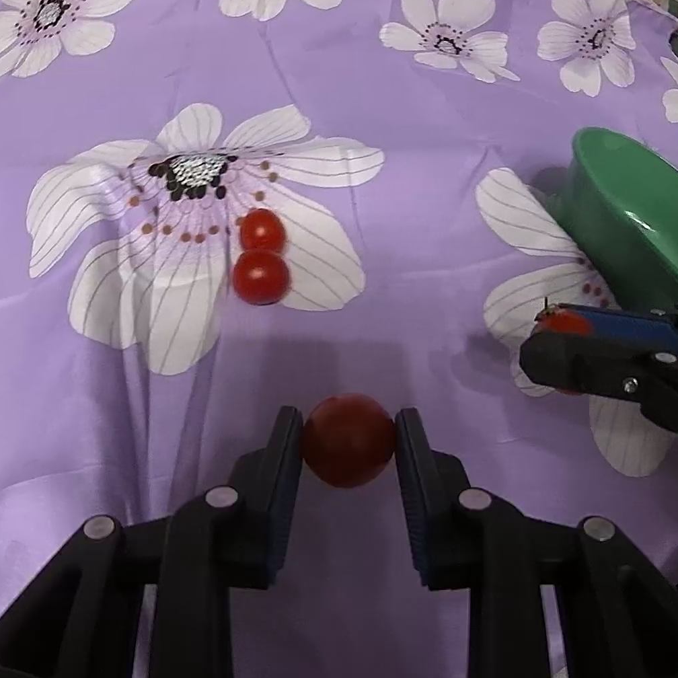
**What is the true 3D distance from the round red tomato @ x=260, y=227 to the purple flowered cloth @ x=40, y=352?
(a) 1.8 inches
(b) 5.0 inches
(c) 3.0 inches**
b

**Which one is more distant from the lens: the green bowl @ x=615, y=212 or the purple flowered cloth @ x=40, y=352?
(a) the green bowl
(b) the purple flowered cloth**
a

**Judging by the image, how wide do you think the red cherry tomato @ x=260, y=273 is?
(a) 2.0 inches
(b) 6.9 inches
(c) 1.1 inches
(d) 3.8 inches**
c

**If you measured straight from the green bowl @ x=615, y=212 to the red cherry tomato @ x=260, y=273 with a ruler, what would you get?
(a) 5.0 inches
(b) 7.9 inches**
b

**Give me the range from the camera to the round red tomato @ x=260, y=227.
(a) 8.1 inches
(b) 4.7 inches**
a

